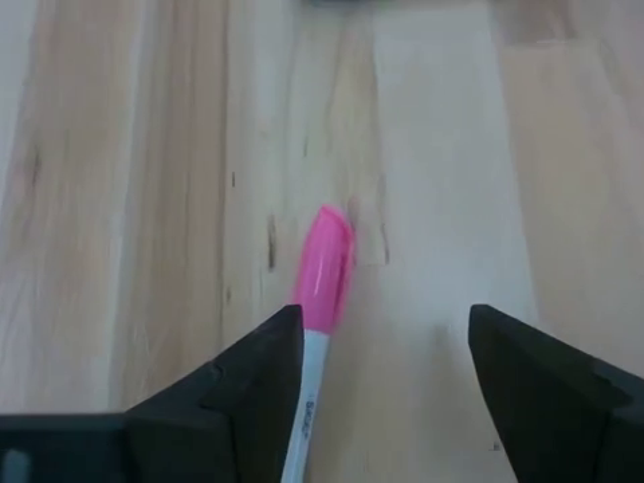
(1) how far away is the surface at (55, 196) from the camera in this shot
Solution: ~15.2 centimetres
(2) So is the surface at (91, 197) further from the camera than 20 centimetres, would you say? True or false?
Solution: False
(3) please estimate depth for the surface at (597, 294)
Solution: ~12.7 centimetres
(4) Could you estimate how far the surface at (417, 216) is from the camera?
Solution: ~13.8 centimetres
